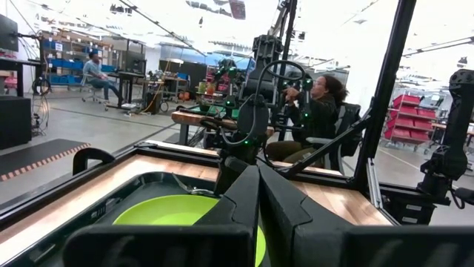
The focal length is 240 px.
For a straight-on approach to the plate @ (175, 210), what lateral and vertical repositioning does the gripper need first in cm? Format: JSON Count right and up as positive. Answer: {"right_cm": -13.8, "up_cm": -24.6}
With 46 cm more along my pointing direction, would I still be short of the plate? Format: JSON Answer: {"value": false}
